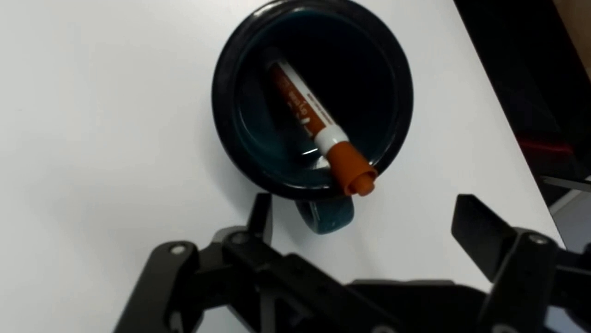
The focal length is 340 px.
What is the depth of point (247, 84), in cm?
22.4
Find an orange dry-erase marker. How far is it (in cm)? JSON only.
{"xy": [353, 172], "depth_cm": 15.6}
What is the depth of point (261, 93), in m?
0.23
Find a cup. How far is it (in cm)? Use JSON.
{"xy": [337, 44], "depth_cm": 19.3}
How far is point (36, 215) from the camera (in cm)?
23.1
